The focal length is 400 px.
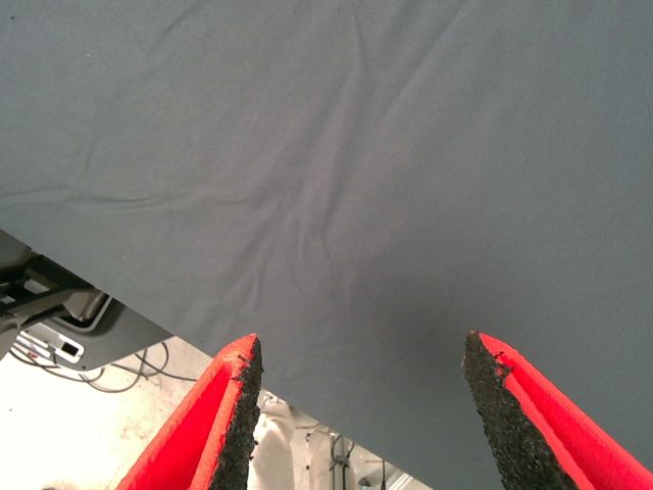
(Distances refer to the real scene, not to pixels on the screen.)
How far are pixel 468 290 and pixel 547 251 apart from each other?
7.1 centimetres

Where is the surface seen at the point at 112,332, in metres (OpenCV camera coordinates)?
(-0.529, 0.195, 0.950)

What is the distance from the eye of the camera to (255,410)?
3.42 inches

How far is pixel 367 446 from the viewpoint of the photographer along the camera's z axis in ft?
1.24

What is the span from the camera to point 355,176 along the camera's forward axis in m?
0.30

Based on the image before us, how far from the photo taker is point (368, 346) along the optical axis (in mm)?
349

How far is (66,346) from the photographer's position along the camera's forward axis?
95.9 cm

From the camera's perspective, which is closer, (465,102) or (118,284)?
(465,102)

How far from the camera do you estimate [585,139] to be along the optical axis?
0.979ft

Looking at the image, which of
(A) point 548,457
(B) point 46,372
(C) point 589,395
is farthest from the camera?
(B) point 46,372

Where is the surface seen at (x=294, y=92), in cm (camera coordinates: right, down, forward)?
(-2.6, -11.7, 28.6)

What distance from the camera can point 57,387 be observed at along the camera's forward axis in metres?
1.39

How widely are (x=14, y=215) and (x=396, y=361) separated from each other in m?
0.34

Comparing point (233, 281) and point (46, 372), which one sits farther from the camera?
point (46, 372)

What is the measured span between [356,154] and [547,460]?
26.1 centimetres

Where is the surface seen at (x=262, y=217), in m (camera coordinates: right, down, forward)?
(-0.053, -0.027, 0.314)

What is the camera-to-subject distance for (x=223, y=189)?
12.07 inches

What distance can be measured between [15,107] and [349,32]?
25.0 centimetres

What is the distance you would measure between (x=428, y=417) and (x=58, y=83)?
410mm

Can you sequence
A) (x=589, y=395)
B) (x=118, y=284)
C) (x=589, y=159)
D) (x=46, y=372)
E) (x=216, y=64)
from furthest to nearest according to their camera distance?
(x=46, y=372) > (x=589, y=395) > (x=118, y=284) > (x=589, y=159) > (x=216, y=64)

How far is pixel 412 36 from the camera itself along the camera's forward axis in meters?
0.28

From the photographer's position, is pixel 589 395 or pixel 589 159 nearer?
pixel 589 159

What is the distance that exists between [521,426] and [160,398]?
5.134 feet
